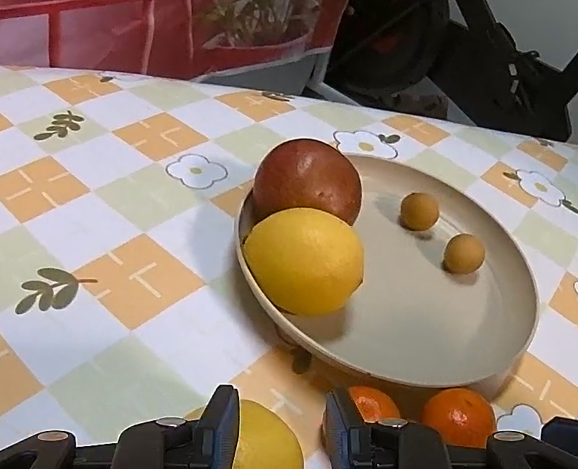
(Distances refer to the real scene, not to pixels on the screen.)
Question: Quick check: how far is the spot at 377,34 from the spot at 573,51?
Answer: Roughly 552mm.

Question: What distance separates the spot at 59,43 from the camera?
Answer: Roughly 783mm.

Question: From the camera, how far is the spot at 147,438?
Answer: Roughly 95mm.

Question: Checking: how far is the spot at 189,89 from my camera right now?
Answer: Roughly 477mm.

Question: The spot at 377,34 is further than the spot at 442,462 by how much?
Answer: Roughly 1277mm.

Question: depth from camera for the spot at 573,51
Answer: Roughly 1275mm.

